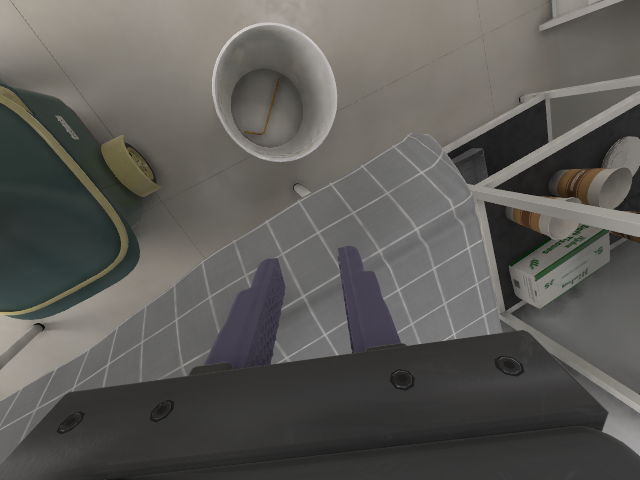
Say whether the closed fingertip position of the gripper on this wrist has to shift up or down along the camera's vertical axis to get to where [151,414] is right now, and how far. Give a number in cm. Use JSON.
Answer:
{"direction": "down", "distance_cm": 2.1}

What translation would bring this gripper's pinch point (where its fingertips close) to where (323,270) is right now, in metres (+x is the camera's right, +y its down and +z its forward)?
(0.008, 0.009, 0.069)

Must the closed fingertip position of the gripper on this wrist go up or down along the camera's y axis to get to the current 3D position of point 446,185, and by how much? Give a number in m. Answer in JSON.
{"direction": "up", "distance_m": 0.062}

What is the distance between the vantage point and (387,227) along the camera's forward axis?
22.8 centimetres

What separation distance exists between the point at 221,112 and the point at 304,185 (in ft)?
1.27

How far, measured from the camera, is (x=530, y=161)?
24.63 inches

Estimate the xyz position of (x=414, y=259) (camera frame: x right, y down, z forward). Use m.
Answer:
(0.078, 0.016, 0.224)

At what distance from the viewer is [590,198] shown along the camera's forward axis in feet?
1.91

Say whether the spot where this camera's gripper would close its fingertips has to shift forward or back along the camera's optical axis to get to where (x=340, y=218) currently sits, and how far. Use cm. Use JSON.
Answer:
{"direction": "forward", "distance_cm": 8.7}

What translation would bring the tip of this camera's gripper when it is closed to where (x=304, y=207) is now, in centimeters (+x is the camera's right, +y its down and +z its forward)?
(-0.9, -4.6, 10.2)

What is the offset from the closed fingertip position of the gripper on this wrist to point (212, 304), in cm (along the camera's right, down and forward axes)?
(-8.6, 3.9, 7.8)

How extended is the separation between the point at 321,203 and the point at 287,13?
0.80 meters

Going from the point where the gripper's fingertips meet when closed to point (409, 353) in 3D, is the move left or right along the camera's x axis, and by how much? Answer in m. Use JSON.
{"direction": "right", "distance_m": 0.025}

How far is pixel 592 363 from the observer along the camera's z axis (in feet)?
2.05

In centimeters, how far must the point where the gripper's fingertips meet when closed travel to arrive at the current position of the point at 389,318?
6.9

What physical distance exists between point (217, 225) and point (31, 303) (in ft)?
1.52

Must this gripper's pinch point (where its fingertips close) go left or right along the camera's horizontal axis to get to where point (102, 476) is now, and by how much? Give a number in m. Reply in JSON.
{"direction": "left", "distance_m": 0.034}

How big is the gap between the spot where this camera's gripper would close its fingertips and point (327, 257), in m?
0.07

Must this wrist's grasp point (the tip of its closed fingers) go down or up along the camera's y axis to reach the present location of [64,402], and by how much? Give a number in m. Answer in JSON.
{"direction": "down", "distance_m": 0.023}

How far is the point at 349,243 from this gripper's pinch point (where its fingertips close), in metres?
0.08
